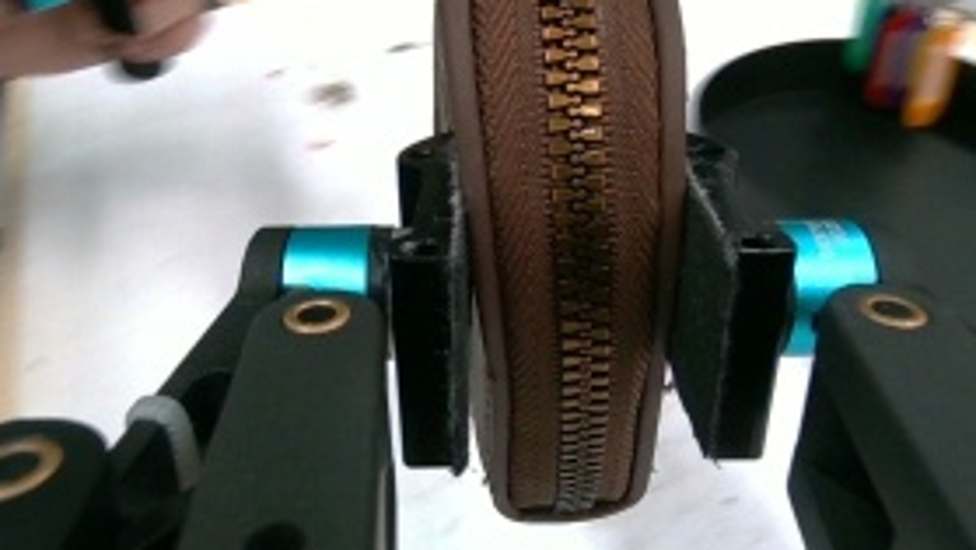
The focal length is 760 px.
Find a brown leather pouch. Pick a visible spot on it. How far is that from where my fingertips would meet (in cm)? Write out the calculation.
Where the fingertips would meet: at (559, 295), depth: about 11.2 cm
Brown leather pouch: at (557, 12), depth: about 9.2 cm
Forward = object depth - fingertip depth = 9.2 - 11.2 = -2.0 cm
Right of the fingertips: about -0.2 cm
Down from the fingertips: about -3.6 cm
Distance = sqrt(forward^2 + right^2 + down^2) = sqrt((-2.0)^2 + (-0.2)^2 + (-3.6)^2) = 4.1 cm
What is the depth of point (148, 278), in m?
0.32
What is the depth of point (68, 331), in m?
0.30
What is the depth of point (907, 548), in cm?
6.1
